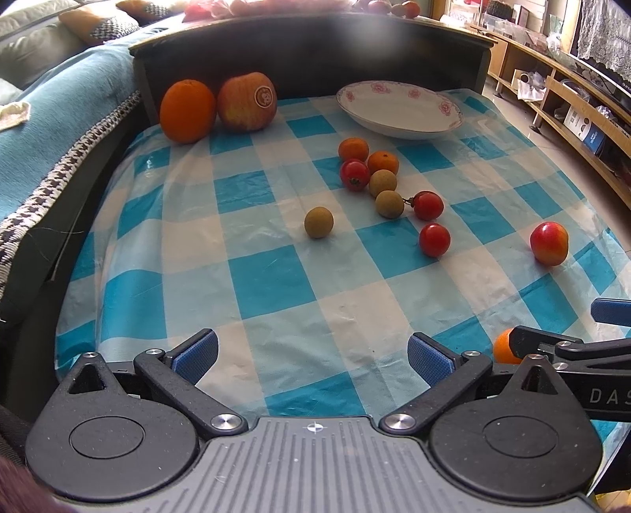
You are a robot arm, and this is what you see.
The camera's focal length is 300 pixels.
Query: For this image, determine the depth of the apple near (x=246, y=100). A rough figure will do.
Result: 30 centimetres
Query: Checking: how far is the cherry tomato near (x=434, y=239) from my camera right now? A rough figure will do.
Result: 22 centimetres
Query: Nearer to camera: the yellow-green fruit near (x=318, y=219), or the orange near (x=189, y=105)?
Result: the yellow-green fruit
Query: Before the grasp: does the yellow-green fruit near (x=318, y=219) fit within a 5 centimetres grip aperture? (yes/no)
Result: yes
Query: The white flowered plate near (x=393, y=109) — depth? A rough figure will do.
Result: 38 centimetres
